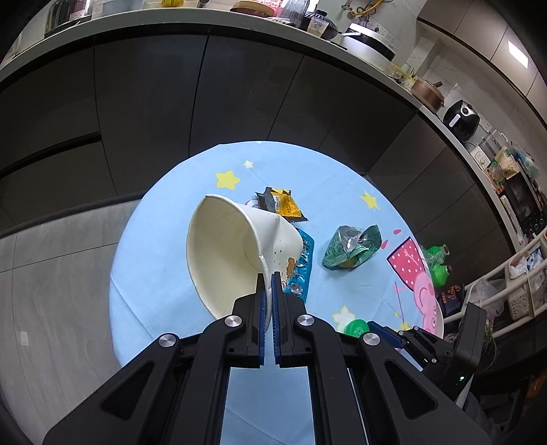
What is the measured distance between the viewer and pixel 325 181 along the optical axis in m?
0.39

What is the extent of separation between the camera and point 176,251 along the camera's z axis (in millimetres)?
228

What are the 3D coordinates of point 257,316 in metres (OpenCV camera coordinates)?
(-0.004, 0.036, 0.083)

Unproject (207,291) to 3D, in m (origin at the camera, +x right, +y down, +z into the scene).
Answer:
(-0.040, 0.040, 0.129)

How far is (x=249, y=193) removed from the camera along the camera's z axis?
30.8 centimetres

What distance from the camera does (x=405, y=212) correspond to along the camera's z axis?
4.327ft

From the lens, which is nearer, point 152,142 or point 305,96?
point 152,142

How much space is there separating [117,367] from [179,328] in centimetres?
66.6

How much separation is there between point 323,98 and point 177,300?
0.91m

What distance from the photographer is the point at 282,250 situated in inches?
5.60

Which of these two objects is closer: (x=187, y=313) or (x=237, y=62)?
(x=187, y=313)

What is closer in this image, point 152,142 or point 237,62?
point 237,62

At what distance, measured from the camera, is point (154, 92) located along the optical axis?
476 mm

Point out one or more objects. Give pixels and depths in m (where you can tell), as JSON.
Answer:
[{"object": "black air fryer", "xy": [460, 116]}, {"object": "white paper cup", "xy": [236, 253], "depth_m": 0.139}]

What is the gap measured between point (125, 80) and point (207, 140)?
41.1 cm

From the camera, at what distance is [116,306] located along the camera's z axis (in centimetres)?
16.7

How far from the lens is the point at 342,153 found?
3.903 ft

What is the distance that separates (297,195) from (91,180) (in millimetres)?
820
